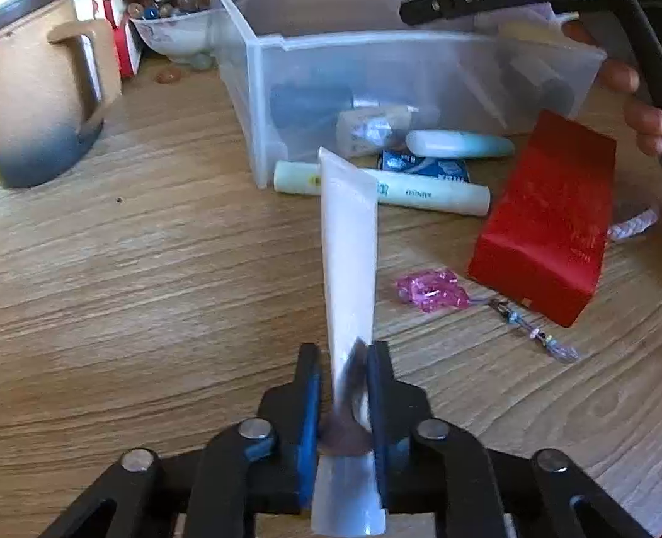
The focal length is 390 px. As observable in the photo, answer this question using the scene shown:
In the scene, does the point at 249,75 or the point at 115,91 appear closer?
the point at 249,75

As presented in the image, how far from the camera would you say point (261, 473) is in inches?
2.68

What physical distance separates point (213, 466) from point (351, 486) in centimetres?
4.7

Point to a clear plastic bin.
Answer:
(409,38)

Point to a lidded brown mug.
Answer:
(25, 90)

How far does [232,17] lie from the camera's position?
0.153 meters

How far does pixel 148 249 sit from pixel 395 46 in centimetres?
14.7

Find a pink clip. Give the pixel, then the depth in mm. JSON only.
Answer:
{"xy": [428, 288], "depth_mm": 156}

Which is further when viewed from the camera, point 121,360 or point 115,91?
point 115,91

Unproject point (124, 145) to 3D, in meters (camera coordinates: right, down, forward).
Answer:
(-0.134, -0.078, 0.215)

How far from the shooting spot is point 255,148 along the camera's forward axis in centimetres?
17.4

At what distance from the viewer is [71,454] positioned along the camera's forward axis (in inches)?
4.21

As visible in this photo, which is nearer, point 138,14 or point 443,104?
point 443,104

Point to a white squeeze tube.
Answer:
(349, 247)

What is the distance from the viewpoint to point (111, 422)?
0.384ft

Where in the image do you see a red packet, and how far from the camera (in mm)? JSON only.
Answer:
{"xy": [548, 216], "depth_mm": 150}

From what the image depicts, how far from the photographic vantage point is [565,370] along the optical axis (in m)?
0.136

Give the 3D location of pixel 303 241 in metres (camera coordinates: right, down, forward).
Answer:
(-0.012, -0.012, 0.173)

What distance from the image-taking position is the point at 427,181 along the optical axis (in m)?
0.180

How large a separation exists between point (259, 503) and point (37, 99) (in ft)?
0.713

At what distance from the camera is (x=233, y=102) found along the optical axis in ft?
0.764

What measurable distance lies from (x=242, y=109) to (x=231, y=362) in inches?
5.41
